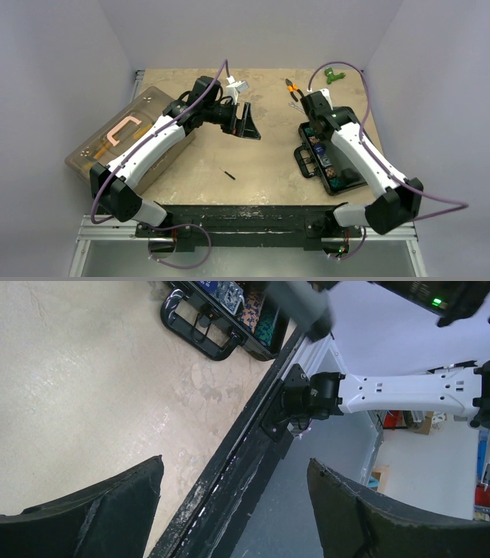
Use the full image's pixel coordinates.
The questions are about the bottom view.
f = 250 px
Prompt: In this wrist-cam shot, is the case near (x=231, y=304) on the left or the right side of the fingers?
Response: left

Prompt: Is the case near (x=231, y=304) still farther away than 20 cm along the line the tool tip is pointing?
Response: Yes

